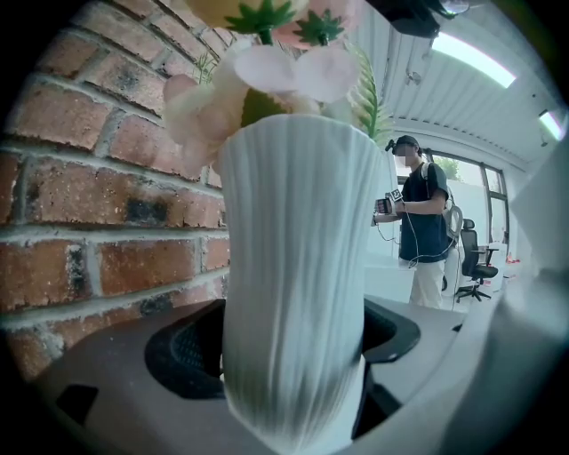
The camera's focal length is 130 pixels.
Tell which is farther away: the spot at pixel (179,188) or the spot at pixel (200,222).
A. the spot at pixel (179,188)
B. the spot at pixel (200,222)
B
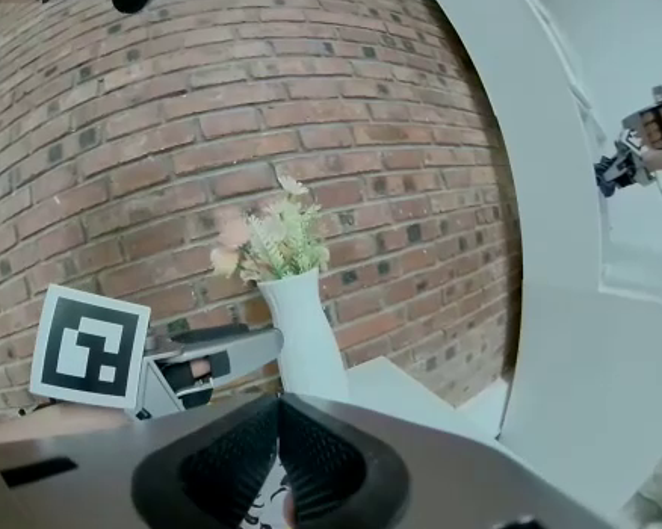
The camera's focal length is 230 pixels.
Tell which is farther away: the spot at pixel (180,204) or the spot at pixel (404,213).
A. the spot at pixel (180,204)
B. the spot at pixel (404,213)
B
